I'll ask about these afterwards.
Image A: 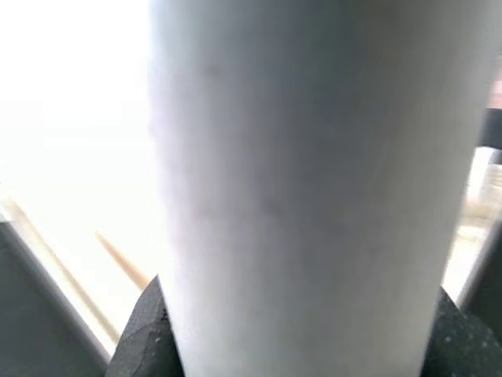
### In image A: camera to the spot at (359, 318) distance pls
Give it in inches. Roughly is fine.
2 in.

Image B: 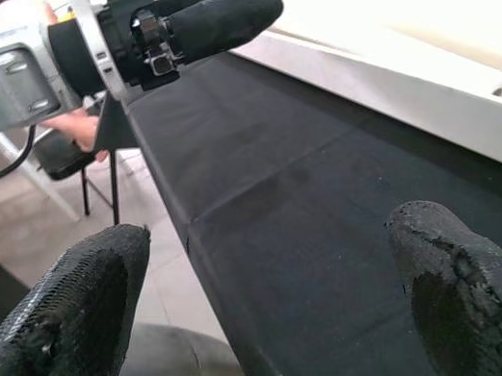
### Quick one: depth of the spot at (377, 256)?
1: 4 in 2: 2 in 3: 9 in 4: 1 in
3

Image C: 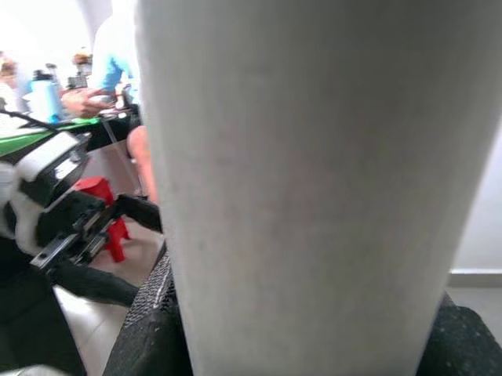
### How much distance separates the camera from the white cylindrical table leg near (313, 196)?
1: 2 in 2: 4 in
1

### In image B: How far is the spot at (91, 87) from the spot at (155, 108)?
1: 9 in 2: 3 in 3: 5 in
1

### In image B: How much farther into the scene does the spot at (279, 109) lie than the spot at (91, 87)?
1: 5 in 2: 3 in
1

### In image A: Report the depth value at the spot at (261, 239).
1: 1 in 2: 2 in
2

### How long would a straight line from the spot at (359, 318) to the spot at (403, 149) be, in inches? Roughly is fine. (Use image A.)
1 in.

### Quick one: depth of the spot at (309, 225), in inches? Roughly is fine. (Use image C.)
2 in.

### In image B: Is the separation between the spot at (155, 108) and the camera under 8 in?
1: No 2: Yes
1

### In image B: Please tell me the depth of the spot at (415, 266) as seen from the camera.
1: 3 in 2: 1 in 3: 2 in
1

